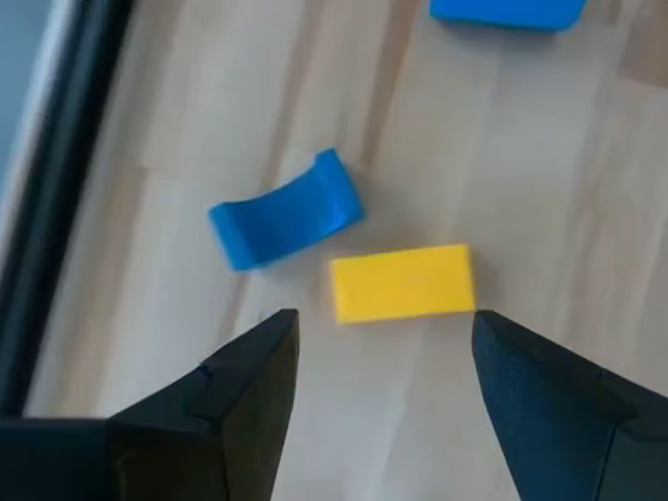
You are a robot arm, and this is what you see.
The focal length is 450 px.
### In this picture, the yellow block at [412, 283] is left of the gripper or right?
Confirmed: right.

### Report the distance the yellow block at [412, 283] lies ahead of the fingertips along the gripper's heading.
Around 8.6 cm to go.

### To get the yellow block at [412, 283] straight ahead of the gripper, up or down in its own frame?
Move down.

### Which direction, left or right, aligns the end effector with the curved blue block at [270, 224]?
Going by the photo, left.

